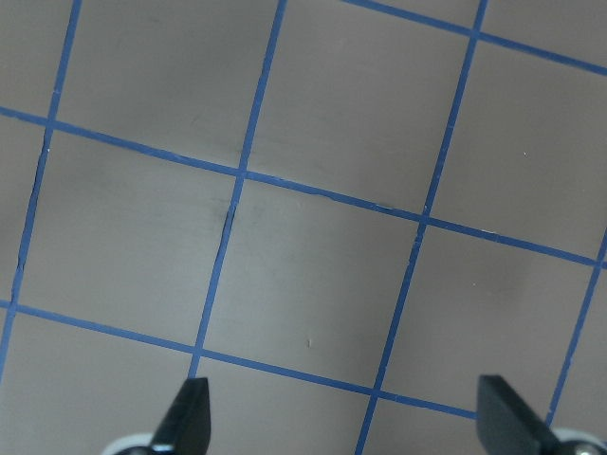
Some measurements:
Question: Distance of the surface at (366, 188) from the lens? (in cm)
Answer: The depth is 55.9 centimetres.

Question: I'd like to know the distance between the surface at (219, 229) and the surface at (16, 334). (in cm)
Answer: Looks like 29.4 centimetres.

Question: what is distance of the surface at (219, 229) to the camera
(in cm)
Answer: Close to 55.7 centimetres.

Question: How far would I have to move to get from the surface at (574, 175) to the surface at (395, 102) in a straight line? (in cm)
Answer: roughly 25.1 centimetres

Question: Find the depth of the surface at (57, 49). (in cm)
Answer: That's 53.3 centimetres.

Question: Can you tell how far the surface at (99, 59) is from the camera? (in cm)
Answer: The depth is 53.5 centimetres.

Question: How far is the surface at (395, 102) from where the picture was taken? (in cm)
Answer: About 55.1 centimetres from the camera.

Question: Estimate the true distance between the surface at (99, 59) and the surface at (57, 49). (in cm)
Answer: ~5.1 centimetres

